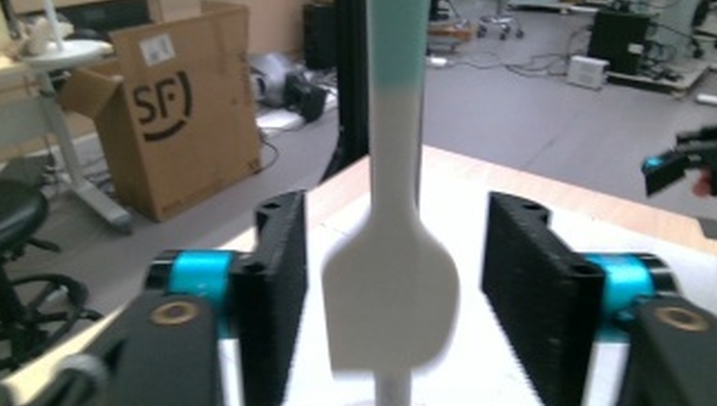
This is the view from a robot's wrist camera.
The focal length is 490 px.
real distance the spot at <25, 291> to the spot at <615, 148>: 2.46 m.
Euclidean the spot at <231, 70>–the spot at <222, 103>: 0.13 m.
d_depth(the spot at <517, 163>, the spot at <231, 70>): 0.41 m.
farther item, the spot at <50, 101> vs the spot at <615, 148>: The spot at <615, 148>.
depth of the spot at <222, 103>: 1.83 m.
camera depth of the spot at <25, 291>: 1.37 m.
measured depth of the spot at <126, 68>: 1.48 m.
